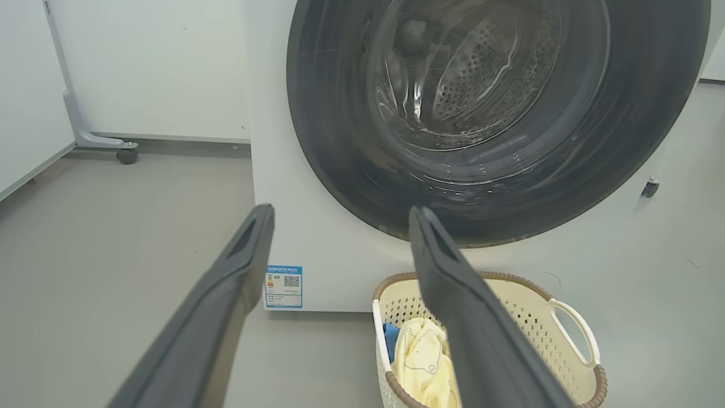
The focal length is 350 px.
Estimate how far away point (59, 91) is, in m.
0.97
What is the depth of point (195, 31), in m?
0.96
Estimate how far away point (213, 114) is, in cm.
108.0
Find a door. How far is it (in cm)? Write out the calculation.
Location: (326, 94)
Edges: (286, 81), (693, 81)
Apparent span = 693 - 286 = 407 px
Real span ≈ 46.8 cm
Depth = focal length · real span / apparent span = 350 · 46.8 / 407 = 40.2 cm
